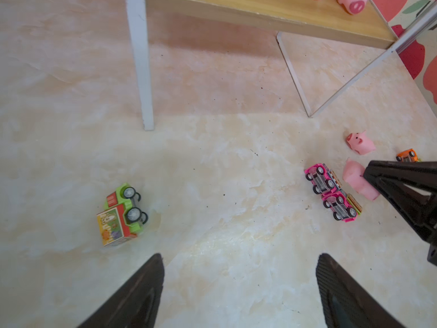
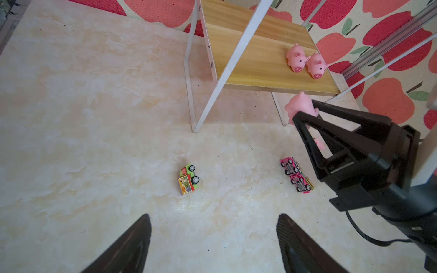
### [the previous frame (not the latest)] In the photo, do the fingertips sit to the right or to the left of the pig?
left

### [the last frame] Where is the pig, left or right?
right

